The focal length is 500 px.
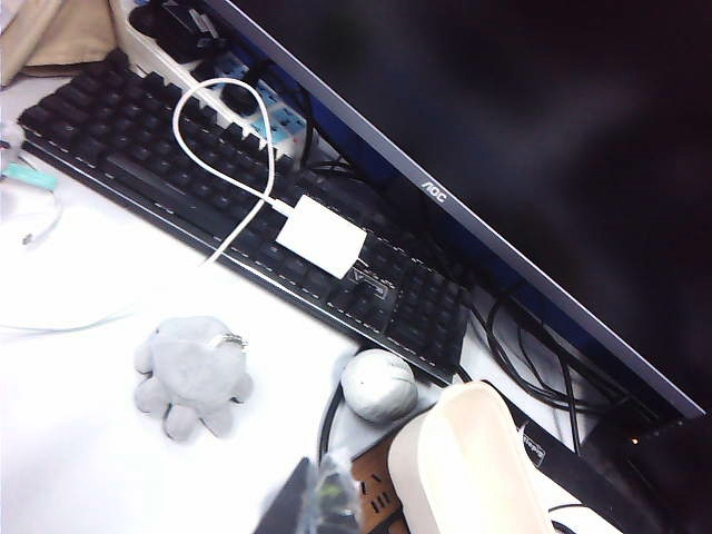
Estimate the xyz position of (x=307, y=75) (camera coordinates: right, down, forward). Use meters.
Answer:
(-0.047, -0.164, 0.436)

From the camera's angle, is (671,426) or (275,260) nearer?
(275,260)

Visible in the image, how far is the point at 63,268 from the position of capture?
377 mm

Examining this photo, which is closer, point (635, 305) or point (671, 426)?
point (635, 305)

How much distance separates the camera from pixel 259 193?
46.9 centimetres

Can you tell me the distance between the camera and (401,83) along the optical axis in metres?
0.41

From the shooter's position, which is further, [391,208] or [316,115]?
[316,115]

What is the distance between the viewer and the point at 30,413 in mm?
314

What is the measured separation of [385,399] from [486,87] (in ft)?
0.83

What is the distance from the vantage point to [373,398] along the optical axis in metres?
0.41

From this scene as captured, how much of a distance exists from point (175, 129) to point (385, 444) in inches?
12.31

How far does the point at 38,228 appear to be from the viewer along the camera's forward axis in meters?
0.38

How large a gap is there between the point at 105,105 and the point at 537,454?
524 mm

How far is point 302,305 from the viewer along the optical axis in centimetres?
45.7

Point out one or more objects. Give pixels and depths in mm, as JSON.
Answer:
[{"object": "keyboard", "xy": [236, 198], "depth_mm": 453}, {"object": "monitor", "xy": [467, 210], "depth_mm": 439}]

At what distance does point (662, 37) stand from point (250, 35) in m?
0.31

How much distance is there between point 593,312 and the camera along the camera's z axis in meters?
0.44

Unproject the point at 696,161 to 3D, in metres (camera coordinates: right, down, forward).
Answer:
(0.222, -0.069, 0.337)
